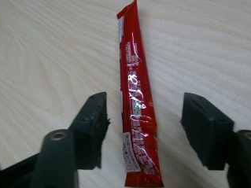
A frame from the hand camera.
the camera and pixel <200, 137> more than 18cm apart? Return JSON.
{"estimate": false}
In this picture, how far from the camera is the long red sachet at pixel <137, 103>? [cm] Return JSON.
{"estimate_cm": 11.2}
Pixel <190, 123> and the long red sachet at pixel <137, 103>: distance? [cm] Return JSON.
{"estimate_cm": 3.7}
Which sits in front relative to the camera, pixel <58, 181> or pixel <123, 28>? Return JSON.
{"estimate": "pixel <58, 181>"}
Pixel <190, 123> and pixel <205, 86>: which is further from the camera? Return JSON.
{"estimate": "pixel <205, 86>"}
